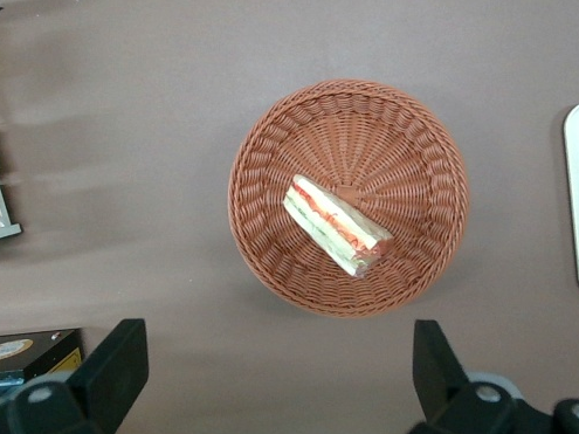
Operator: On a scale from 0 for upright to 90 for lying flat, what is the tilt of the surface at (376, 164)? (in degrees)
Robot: ~89°
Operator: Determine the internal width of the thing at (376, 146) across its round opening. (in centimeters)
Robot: ~27.5 cm
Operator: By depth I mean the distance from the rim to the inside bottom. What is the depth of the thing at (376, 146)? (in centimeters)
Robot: ~4.6 cm
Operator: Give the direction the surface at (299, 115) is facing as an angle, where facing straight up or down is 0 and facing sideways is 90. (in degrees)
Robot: ~56°
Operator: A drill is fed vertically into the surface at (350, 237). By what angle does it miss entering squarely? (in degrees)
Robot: ~42°
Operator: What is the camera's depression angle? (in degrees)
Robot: ~79°
